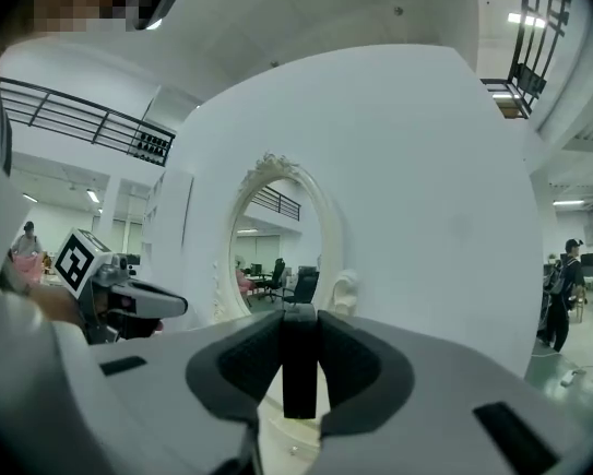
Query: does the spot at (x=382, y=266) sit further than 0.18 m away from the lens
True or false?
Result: true
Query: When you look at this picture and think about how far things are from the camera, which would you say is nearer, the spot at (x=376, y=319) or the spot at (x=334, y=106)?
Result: the spot at (x=376, y=319)
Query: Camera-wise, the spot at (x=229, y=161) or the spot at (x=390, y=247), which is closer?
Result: the spot at (x=390, y=247)
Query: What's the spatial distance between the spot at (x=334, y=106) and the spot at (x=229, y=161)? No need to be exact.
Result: 0.68 m
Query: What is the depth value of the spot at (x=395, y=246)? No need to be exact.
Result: 0.37 m
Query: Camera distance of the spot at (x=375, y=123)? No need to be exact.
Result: 0.43 m
